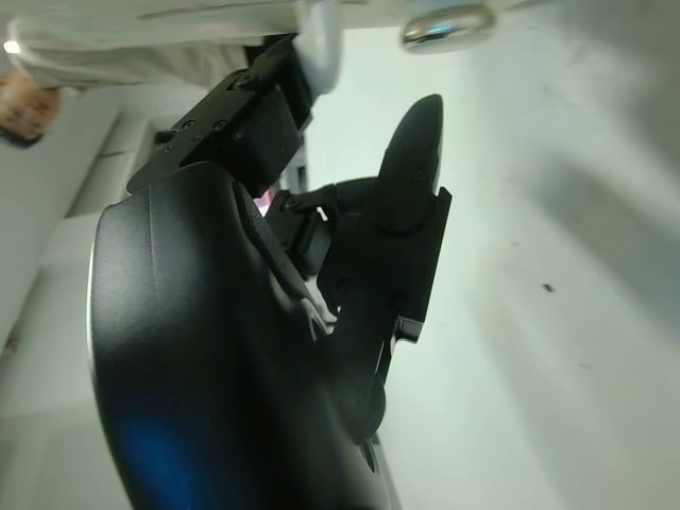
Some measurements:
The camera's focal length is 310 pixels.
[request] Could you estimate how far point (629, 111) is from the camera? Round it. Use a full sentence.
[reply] Relative to the camera, point (629, 111) sits at a depth of 11 cm.
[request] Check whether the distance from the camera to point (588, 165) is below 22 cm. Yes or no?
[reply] yes
